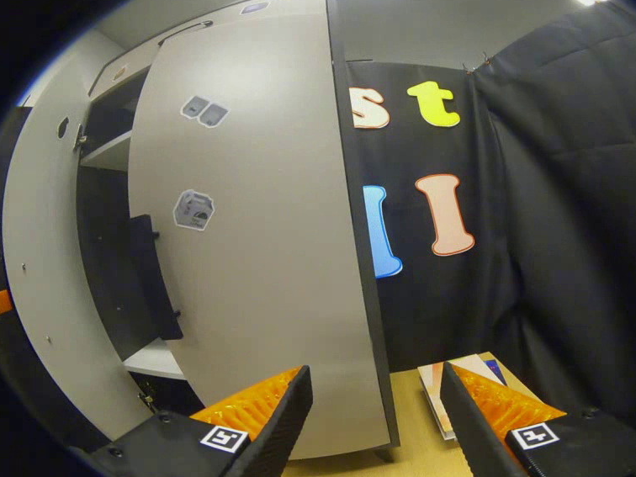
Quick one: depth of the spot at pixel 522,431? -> Roughly 1.8 in.
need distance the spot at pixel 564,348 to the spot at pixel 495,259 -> Roughly 18.6 in.
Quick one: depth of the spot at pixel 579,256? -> Roughly 19.6 in.
